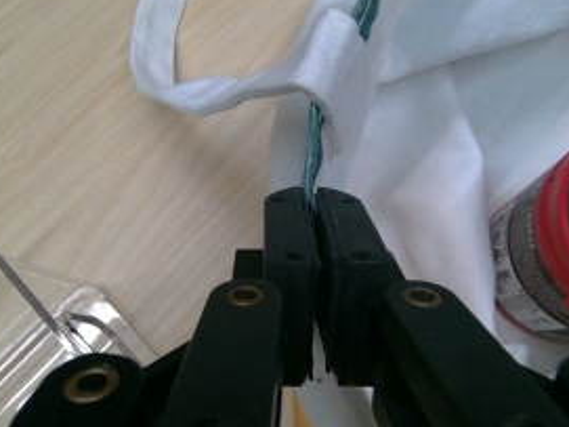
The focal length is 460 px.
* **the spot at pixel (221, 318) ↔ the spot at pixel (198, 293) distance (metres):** 0.146
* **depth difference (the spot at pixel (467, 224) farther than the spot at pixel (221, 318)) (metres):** 0.106
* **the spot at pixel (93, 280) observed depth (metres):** 0.217
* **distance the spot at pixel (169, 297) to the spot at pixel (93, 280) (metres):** 0.039
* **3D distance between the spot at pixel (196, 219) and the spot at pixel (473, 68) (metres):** 0.156
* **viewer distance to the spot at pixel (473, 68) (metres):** 0.228
